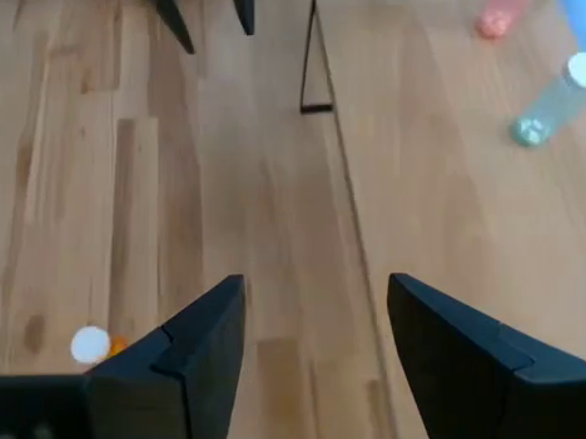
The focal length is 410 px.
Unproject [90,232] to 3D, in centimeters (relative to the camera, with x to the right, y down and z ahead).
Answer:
(-19.8, 1.2, 39.1)

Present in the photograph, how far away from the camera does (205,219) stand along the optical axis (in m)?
0.402

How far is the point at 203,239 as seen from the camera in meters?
0.394

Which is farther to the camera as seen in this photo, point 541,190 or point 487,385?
point 541,190

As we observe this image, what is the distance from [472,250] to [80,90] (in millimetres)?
435

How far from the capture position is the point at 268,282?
0.383 meters

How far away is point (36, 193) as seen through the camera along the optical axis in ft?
1.319

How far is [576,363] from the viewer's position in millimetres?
62

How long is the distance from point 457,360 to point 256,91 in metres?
0.430

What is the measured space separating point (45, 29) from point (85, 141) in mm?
176

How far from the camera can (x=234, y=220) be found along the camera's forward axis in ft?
1.323

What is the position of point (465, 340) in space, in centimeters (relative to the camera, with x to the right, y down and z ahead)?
(3.0, 2.1, 7.0)

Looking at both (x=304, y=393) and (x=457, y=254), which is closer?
(x=457, y=254)

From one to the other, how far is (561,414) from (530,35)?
34.5 centimetres

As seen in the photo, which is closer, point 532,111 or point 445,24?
point 532,111

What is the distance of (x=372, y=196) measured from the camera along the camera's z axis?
0.844ft

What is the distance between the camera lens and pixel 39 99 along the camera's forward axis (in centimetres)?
44.3
